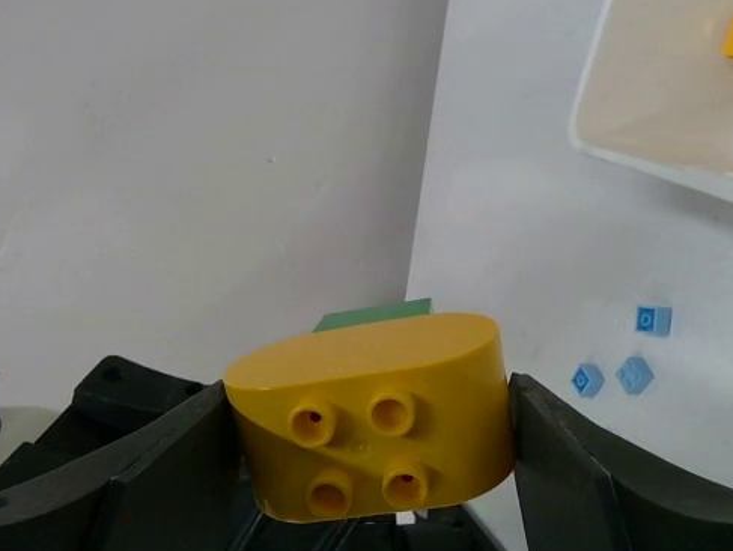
spatial distance the point at [553, 301] to the point at [209, 247] (centimetres):
43.8
spatial distance the point at [417, 11] to the point at [455, 369] (centimetres):
71.1
spatial distance the point at [106, 35] to the point at [32, 83] (centimetres):
9.0
the point at [553, 301] vs the point at [209, 247] closest:
point at [553, 301]
the point at [417, 11] camera depth (centimetres):
73.7
distance camera to the point at [455, 369] (centimetres):
11.3
depth of the point at [106, 35] (centimetres):
64.8
more distant of the point at [380, 259] / the point at [32, 83]:
point at [380, 259]
